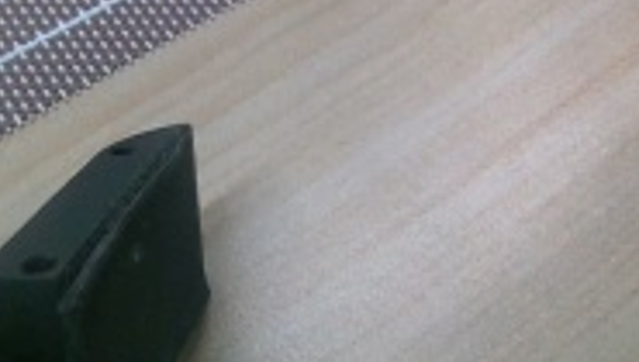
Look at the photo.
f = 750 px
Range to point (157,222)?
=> About 0.080 meters.
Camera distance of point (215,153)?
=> About 0.118 meters.
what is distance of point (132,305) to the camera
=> About 0.075 meters.
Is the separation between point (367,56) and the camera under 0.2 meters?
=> Yes.
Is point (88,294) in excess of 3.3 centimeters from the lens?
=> Yes.
